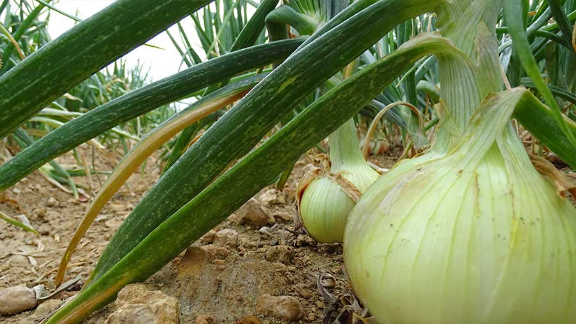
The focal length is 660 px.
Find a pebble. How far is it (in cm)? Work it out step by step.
Pixel: (253, 215)
Edges: (236, 212), (274, 220)
Size in the image = sqrt((274 - 236)^2 + (220 - 212)^2) = 39 px
Real size ≈ 3.8 cm
Depth = focal length * real size / size in the image = 660 * 3.8 / 39 = 64.3 cm
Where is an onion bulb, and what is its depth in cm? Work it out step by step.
Pixel: (335, 187)
Edges: (315, 239), (352, 121)
Size in the image = sqrt((352 - 315)^2 + (239 - 121)^2) = 124 px
Real size ≈ 10.4 cm
Depth = focal length * real size / size in the image = 660 * 10.4 / 124 = 55.4 cm
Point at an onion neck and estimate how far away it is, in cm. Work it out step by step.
Pixel: (345, 148)
Edges: (344, 170), (347, 121)
Size in the image = sqrt((347 - 344)^2 + (170 - 121)^2) = 49 px
Real size ≈ 4.3 cm
Depth = focal length * real size / size in the image = 660 * 4.3 / 49 = 57.9 cm
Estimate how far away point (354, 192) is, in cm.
53.6
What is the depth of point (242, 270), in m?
0.472
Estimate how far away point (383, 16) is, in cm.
36.5
